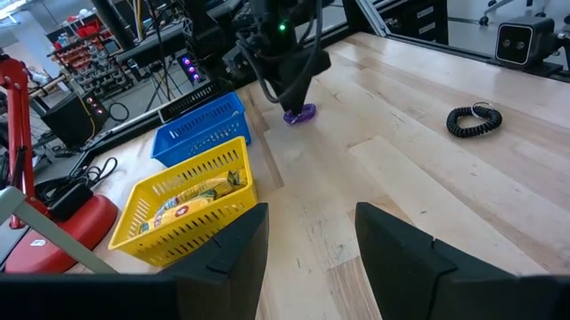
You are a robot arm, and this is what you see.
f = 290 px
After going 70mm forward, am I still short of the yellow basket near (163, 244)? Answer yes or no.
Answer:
Yes
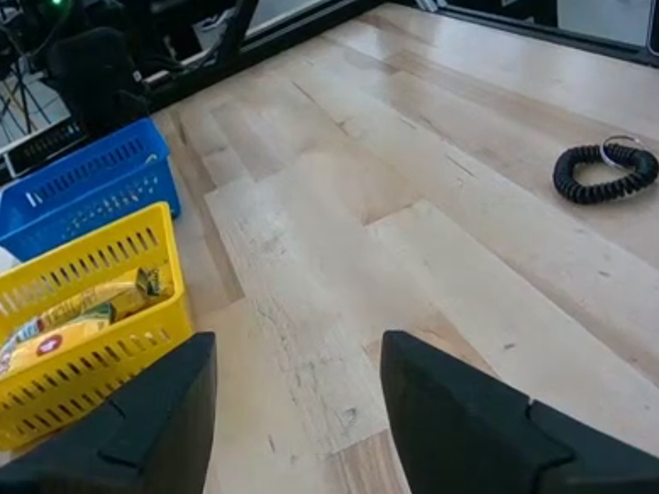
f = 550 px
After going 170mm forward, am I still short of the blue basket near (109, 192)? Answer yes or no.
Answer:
Yes
